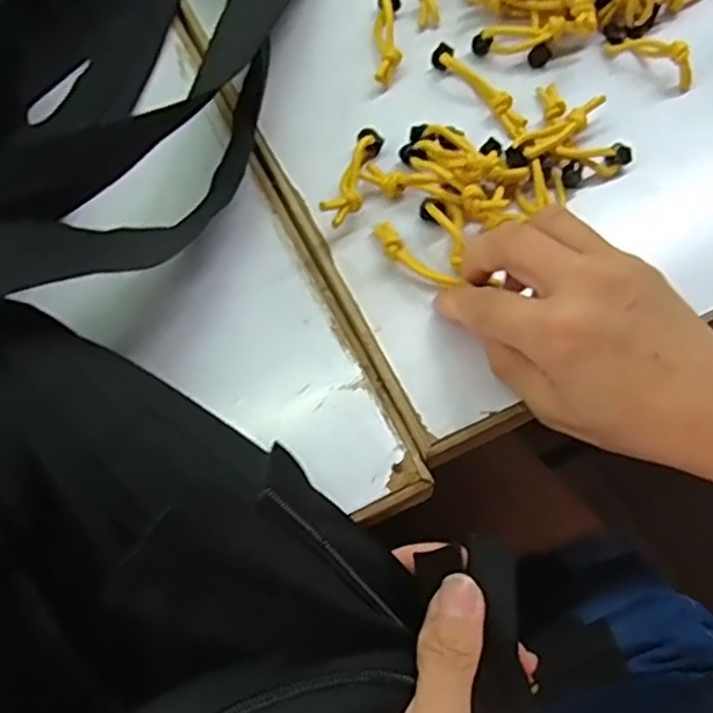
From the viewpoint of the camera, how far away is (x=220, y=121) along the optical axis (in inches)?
14.46

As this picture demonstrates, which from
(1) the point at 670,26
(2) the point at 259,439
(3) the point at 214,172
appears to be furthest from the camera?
(1) the point at 670,26

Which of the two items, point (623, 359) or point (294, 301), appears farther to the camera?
point (294, 301)

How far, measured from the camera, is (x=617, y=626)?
384 mm

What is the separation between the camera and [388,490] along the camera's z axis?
275 mm

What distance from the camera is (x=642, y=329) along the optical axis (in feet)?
0.776

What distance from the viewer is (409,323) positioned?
303 mm

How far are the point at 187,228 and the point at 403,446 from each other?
0.495ft

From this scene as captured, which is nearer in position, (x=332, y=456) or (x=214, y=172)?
(x=332, y=456)

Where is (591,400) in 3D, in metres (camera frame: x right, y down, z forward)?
(0.086, 0.016, 0.242)

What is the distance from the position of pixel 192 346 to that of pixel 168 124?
0.099m

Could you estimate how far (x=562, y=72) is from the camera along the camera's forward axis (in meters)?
0.374

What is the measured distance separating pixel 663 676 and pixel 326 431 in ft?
0.828

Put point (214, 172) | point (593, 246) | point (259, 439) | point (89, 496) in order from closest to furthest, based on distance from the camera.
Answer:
1. point (89, 496)
2. point (593, 246)
3. point (259, 439)
4. point (214, 172)

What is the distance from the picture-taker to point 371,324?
1.001ft

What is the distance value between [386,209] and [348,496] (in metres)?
0.142

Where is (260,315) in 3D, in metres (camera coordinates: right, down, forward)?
(-0.043, -0.018, 0.316)

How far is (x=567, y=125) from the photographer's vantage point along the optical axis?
33.8 cm

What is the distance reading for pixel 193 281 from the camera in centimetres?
32.5

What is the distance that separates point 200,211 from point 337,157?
0.237 feet

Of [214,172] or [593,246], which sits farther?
[214,172]

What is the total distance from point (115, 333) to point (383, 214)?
135 mm

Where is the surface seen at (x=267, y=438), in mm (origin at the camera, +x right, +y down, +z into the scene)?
(-36, 35, 284)
